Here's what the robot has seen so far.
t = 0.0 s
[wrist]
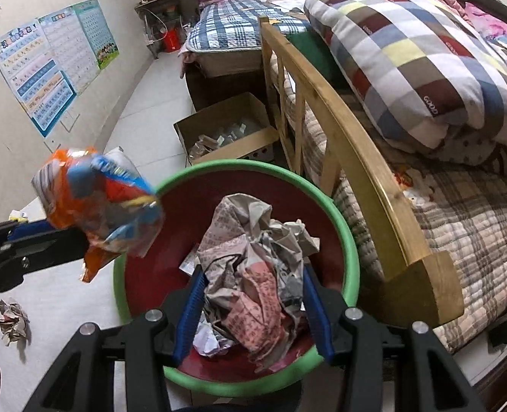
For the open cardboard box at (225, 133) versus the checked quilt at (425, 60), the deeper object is the open cardboard box.
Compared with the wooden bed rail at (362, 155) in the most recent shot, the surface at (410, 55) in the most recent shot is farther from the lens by 4.1 cm.
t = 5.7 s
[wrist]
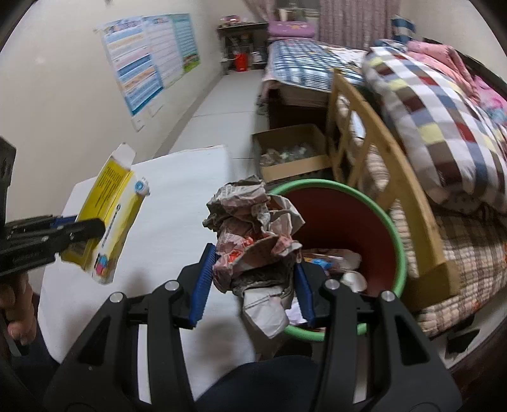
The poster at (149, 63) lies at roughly 87.4 cm from the camera.
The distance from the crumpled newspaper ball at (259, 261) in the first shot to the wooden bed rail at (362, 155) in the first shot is 14.3 cm.
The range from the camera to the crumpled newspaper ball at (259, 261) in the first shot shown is 10.2 cm.
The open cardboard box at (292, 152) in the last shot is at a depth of 87.0 cm.
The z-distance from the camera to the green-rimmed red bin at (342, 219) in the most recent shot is 33.6 cm.
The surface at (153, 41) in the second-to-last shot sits 192.4 cm from the camera.
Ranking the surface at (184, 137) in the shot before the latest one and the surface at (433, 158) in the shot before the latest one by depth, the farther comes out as the surface at (184, 137) in the shot before the latest one.
